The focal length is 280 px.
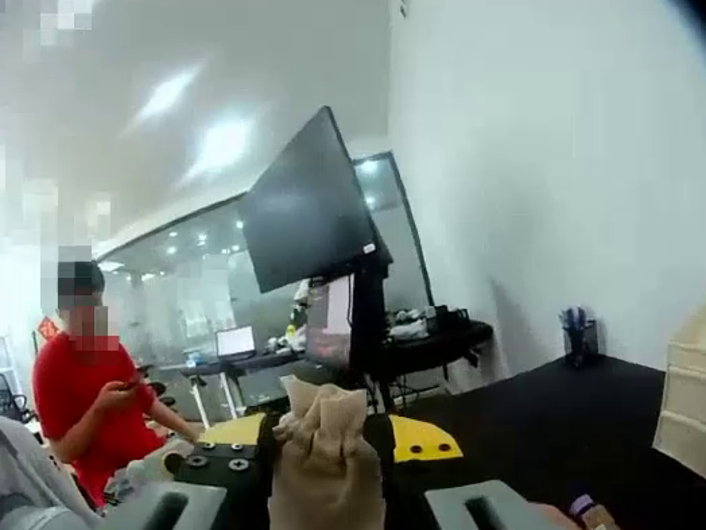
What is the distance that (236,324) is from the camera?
254.5cm

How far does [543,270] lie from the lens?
741mm

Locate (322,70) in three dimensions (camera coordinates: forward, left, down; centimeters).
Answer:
(150.4, 16.5, -124.1)

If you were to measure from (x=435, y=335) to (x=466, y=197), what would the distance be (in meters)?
0.669

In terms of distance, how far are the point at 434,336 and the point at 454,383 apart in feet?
3.344

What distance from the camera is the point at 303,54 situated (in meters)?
1.335

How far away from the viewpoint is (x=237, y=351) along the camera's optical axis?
89.96 inches

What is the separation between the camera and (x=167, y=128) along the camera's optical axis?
1.520 metres

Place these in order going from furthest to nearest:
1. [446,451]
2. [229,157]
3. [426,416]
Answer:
[229,157], [426,416], [446,451]

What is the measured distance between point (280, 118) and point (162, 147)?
3.057 ft

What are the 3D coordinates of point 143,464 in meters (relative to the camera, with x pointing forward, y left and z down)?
(0.155, 0.185, 0.176)

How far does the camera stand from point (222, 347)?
229.0 cm

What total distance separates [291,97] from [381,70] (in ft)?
2.085

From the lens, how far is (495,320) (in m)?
1.187

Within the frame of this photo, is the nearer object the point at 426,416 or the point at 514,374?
the point at 426,416

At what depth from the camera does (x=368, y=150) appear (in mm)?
2484

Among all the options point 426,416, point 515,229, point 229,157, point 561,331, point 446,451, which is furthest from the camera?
point 229,157

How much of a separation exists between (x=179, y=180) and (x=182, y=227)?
69.8 centimetres

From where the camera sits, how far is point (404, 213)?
2.471 meters

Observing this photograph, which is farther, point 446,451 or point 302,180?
point 302,180

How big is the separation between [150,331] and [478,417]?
3.473m

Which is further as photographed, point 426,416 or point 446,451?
point 426,416

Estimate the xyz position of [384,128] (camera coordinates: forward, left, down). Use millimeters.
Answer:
(2284, -290, -1190)
